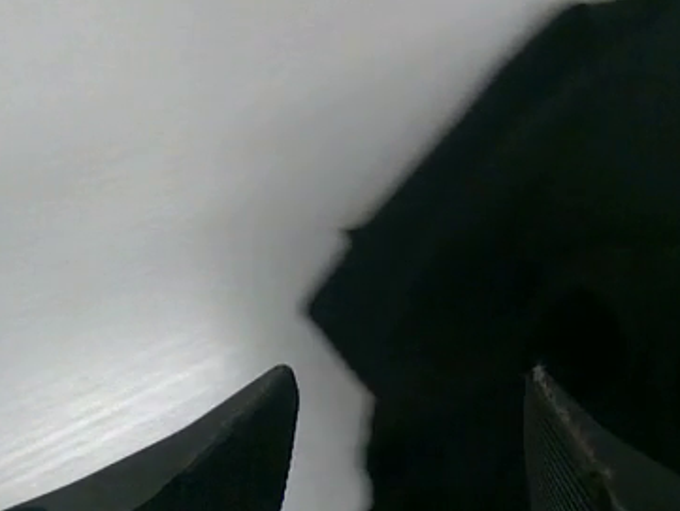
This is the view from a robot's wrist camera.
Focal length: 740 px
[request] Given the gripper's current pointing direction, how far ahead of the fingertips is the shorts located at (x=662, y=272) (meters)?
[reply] The gripper's remaining advance to be level with the shorts located at (x=662, y=272) is 0.13 metres.
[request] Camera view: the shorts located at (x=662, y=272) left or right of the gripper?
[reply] In this image, the shorts located at (x=662, y=272) sits on the gripper's right.
